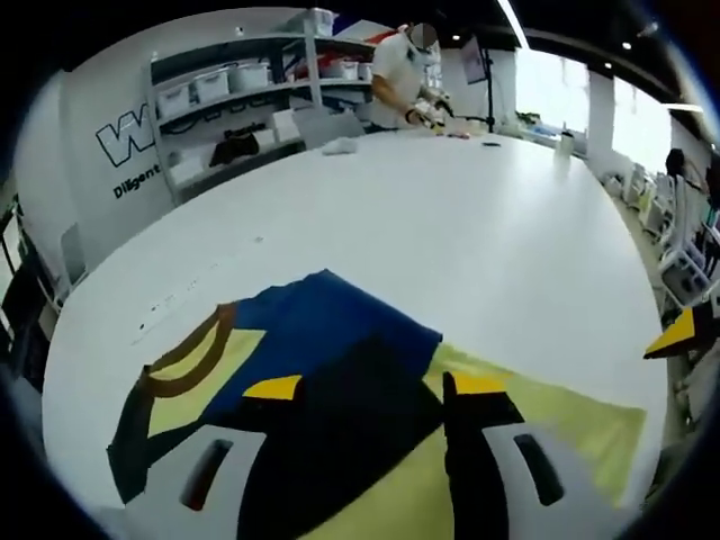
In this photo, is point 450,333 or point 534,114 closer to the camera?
point 450,333

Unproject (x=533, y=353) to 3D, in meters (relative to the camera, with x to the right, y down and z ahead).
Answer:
(0.142, 0.071, 0.156)

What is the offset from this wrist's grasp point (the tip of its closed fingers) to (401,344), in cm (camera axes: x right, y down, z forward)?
(3.0, 0.7, 5.1)

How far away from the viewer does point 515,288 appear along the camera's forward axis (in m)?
0.21

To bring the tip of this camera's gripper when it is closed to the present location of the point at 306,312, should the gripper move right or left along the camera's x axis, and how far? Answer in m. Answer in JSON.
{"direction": "left", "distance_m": 0.051}

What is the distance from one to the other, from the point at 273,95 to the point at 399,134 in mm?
1961

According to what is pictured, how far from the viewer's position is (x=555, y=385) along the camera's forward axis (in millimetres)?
128

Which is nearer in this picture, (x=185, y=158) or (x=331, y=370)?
(x=331, y=370)

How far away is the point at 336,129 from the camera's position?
1199 mm

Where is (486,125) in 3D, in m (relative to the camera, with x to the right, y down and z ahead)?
(0.926, -1.104, 1.405)

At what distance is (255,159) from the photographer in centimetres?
207.4

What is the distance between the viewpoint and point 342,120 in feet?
3.92

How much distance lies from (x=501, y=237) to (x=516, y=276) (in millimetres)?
79

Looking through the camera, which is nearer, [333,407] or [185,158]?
[333,407]

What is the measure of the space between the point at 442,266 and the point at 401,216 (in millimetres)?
127

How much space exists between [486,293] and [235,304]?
26.3 cm

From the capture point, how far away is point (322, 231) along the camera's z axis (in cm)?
34.2

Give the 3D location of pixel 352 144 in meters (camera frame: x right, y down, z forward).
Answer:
(-0.045, -0.453, 0.778)

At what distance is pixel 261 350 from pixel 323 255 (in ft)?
0.47

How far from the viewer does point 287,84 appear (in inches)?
60.17

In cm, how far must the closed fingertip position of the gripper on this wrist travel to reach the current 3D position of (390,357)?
5.1

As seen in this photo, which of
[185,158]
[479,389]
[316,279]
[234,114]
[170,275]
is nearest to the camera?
[479,389]

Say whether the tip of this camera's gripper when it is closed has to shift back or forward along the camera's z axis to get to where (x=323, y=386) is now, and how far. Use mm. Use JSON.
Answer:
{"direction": "forward", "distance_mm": 28}

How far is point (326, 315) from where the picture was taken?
0.21 metres

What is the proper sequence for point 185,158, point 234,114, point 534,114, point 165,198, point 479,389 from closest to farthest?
point 479,389 < point 185,158 < point 165,198 < point 234,114 < point 534,114

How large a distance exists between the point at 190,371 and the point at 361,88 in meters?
3.78

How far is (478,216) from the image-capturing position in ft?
1.11
